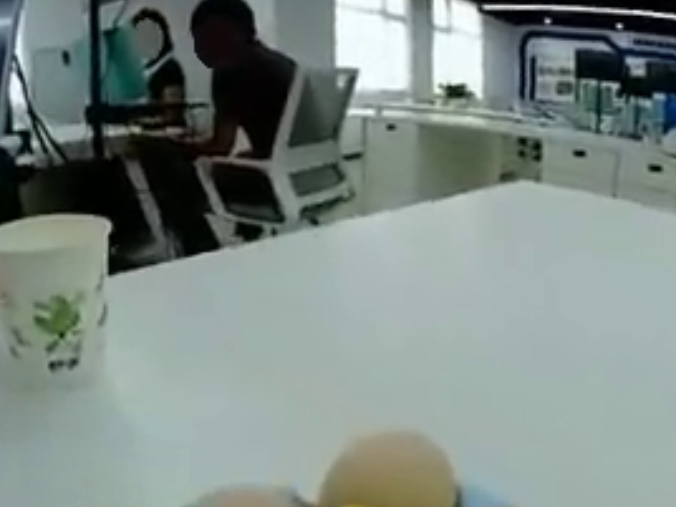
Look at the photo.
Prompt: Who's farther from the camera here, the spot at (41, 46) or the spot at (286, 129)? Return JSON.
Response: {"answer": "spot at (41, 46)"}

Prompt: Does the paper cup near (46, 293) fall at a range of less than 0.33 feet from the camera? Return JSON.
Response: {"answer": false}

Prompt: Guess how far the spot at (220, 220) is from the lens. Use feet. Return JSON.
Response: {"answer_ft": 6.4}

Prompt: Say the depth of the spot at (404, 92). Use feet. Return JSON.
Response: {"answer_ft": 20.1}

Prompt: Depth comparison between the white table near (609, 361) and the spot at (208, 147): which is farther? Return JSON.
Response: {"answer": "spot at (208, 147)"}

